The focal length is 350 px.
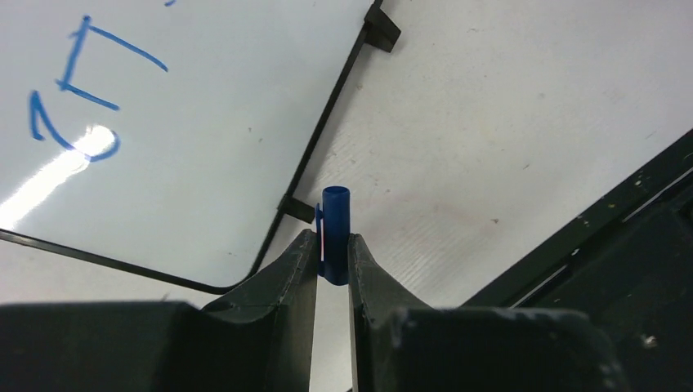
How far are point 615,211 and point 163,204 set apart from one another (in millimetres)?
338

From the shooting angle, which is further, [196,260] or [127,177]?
[196,260]

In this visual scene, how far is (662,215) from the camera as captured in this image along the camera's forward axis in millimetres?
274

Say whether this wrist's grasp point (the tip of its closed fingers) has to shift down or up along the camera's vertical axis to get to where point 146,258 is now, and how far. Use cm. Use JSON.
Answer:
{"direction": "down", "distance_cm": 2.2}

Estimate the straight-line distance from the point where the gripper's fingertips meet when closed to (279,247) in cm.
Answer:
15.9

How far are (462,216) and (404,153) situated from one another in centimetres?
7.0

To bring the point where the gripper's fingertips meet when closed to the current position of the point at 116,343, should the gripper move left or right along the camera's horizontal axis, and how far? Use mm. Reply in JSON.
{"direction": "left", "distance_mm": 16}

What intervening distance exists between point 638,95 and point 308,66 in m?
0.257

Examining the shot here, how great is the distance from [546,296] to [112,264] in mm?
320

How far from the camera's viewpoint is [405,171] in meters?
0.289

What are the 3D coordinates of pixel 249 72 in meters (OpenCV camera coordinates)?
(-0.063, -0.085, 0.233)

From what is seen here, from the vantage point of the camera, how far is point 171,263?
9.41 inches

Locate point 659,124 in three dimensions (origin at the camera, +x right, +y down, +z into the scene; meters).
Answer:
(0.246, -0.059, 0.273)

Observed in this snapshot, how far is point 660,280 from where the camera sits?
0.273 meters

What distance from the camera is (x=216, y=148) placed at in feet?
0.771

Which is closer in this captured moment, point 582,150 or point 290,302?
point 290,302

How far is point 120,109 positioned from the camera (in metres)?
0.210

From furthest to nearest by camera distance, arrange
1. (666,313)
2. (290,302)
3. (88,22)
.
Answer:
1. (666,313)
2. (88,22)
3. (290,302)

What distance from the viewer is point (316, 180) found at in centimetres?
29.5

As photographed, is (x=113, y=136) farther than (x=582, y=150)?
No

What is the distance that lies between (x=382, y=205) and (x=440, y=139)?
0.071m

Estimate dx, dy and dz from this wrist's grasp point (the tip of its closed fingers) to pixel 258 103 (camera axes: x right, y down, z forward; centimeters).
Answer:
(-5.3, -8.3, 9.0)

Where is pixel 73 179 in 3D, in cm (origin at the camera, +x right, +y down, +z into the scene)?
(-16.2, -1.3, 20.8)

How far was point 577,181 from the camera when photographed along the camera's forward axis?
0.279 meters

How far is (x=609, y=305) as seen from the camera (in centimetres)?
27.7

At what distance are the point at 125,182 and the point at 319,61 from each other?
15.1cm

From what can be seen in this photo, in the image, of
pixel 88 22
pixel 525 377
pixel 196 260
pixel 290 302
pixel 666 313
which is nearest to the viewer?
pixel 525 377
